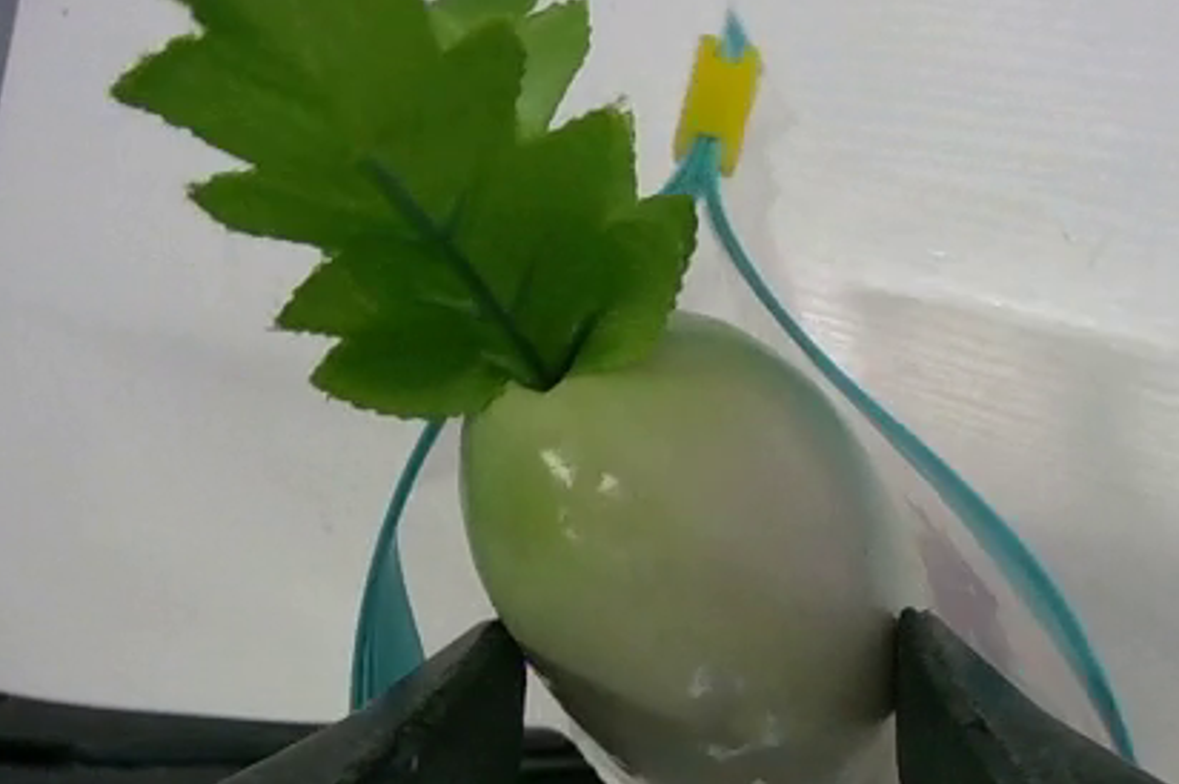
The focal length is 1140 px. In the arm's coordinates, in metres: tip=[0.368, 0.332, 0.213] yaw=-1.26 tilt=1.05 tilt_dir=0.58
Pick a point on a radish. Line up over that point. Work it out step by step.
Radish: at (691, 610)
Spot straight below the gripper: (710, 646)
Gap right in the image ≈ 0.009 m
Gap up in the image ≈ 0.005 m
Image right, in the arm's axes = (cos(yaw), sin(yaw)) = (cos(-1.26), sin(-1.26)) = (0.306, -0.952)
Image up, in the arm's axes = (-sin(yaw), cos(yaw)) = (0.952, 0.306)
Move = gap right * image right + gap up * image up = 0.009 * (0.306, -0.952) + 0.005 * (0.952, 0.306) = (0.008, -0.007) m
Target = tip + move = (0.368, 0.332) + (0.008, -0.007) = (0.376, 0.325) m
Length of the move = sqrt(0.008^2 + (-0.007)^2) = 0.011 m
Already lined up (within 0.02 m)? 0.011 < 0.02, so yes
